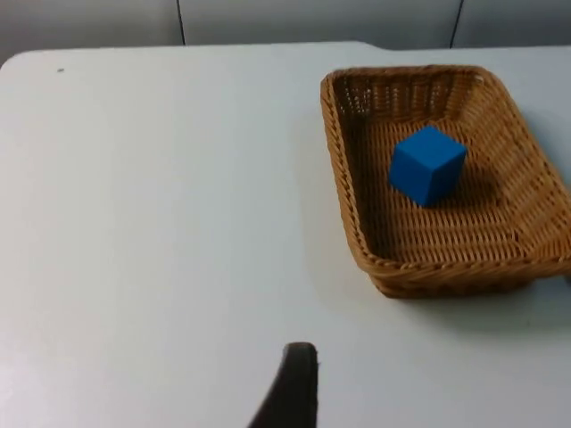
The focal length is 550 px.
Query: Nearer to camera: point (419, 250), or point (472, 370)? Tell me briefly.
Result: It looks like point (472, 370) is nearer.
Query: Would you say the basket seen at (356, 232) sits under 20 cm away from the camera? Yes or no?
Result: No
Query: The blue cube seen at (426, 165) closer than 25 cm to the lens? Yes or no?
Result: No
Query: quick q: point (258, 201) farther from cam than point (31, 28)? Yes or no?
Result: No
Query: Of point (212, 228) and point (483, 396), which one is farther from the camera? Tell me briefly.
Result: It's point (212, 228).
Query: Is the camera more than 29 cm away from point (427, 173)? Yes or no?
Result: Yes
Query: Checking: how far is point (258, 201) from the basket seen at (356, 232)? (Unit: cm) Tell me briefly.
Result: roughly 15 cm
